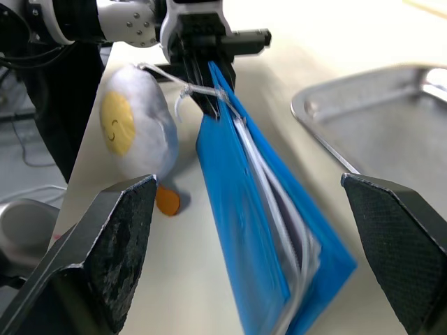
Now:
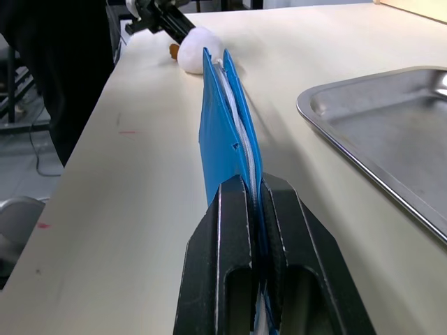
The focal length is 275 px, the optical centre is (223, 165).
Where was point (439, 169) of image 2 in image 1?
[421, 169]
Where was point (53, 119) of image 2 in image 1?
[39, 111]
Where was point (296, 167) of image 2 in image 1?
[292, 171]
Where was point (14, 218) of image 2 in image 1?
[17, 221]
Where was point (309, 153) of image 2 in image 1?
[304, 156]
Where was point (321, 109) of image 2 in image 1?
[313, 109]
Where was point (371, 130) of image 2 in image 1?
[360, 130]
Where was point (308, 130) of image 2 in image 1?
[301, 132]
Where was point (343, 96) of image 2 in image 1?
[334, 96]
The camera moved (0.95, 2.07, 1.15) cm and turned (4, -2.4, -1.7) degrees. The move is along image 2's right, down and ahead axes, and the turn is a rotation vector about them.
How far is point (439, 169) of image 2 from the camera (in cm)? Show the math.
In image 1: (421, 169)
Lens distortion: too large to triangulate
Depth by eye: about 20.6 cm
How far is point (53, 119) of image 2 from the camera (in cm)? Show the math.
In image 1: (39, 111)
Lens distortion: small
Without the rotation = (39, 111) rotated by (-4, 2.4, 1.7) degrees = (59, 127)
Disparity in y = 127 - 119 = 8 px, too small to triangulate
Depth by eye: about 85.5 cm
